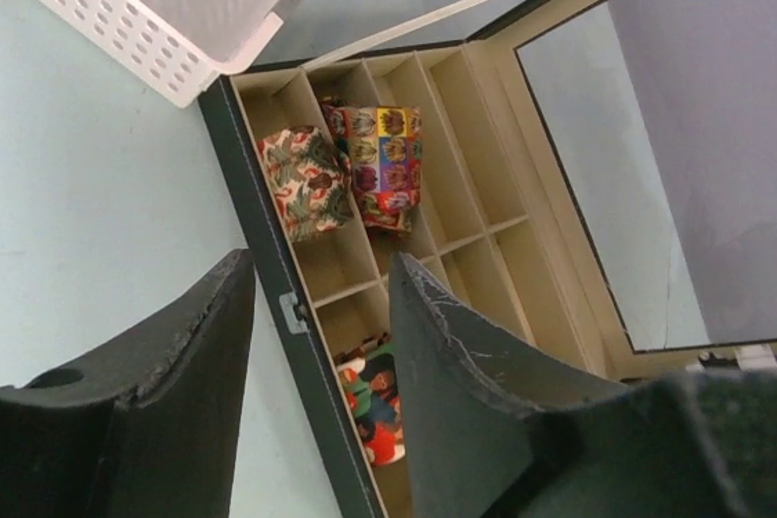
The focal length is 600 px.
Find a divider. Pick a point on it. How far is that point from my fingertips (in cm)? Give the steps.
Where the fingertips would meet: at (314, 265), depth ≈ 14.9 cm
Divider: at (404, 89), depth ≈ 51.1 cm
Forward = object depth - fingertip depth = 51.1 - 14.9 = 36.2 cm
Right of the fingertips ≈ 7.1 cm
Down from the fingertips ≈ -10.8 cm
Distance = sqrt(forward^2 + right^2 + down^2) = sqrt(36.2^2 + 7.1^2 + (-10.8)^2) = 38.4 cm
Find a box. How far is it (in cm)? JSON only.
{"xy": [509, 238], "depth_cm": 52.9}
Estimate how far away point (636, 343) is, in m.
0.623
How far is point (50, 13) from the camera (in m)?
0.401
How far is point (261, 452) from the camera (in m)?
0.393
